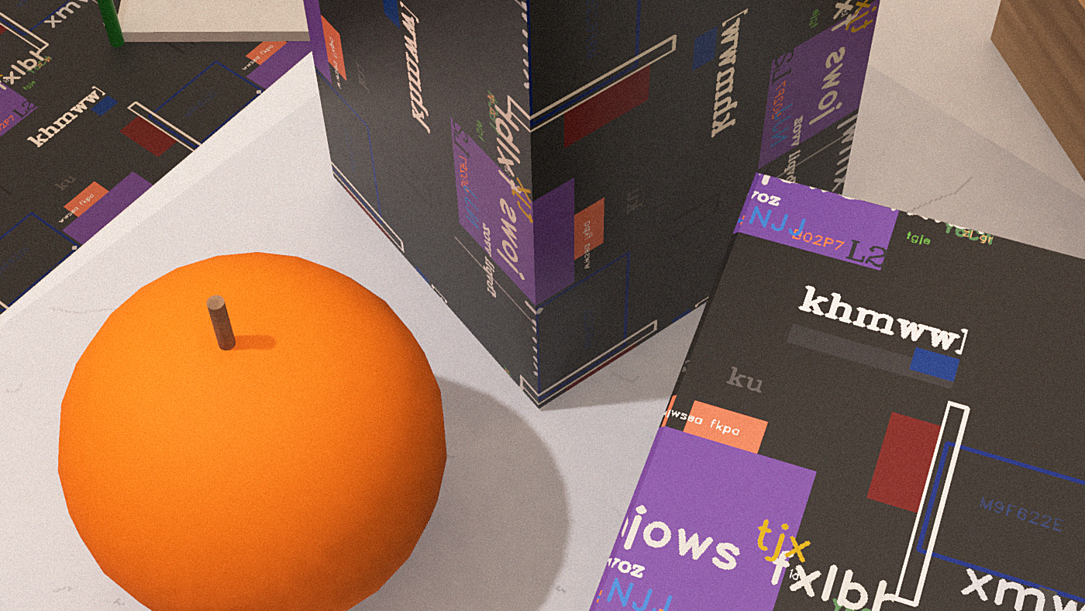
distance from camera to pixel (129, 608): 289 millimetres
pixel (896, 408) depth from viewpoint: 231 millimetres
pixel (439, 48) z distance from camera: 262 millimetres
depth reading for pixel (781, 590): 216 millimetres
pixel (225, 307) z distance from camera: 246 millimetres
